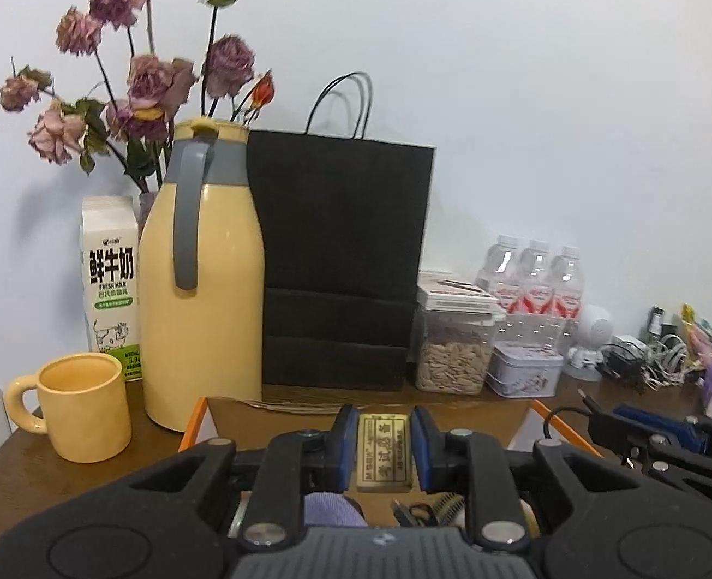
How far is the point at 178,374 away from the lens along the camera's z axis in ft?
1.20

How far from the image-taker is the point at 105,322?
43.0 cm

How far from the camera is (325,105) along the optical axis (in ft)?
1.86

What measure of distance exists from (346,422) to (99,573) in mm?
82

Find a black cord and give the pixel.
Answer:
[426, 512]

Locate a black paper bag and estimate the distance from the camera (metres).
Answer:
[342, 260], 0.511 metres

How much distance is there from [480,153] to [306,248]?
321 mm

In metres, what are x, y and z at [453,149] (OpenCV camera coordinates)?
(0.149, -0.220, 0.599)

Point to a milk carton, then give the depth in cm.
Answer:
[110, 287], 42.8 cm

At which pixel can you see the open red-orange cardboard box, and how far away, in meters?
[195, 430], 0.278 meters

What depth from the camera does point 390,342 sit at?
53.0 centimetres

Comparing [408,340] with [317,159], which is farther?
[408,340]

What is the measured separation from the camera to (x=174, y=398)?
1.210ft

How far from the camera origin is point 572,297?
0.61 metres

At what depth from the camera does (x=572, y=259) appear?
2.043 feet

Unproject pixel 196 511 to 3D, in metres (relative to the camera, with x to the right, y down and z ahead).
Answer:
(-0.030, 0.040, 0.063)

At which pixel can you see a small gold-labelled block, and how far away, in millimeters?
(384, 452), 125 millimeters

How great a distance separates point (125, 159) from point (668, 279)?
3.276 ft

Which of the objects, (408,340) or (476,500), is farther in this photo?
(408,340)

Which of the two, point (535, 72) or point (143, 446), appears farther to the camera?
point (535, 72)

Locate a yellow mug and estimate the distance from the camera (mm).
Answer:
[83,409], 289 mm

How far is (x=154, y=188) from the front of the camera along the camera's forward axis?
47.7 cm

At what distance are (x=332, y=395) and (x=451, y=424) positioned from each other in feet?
0.63
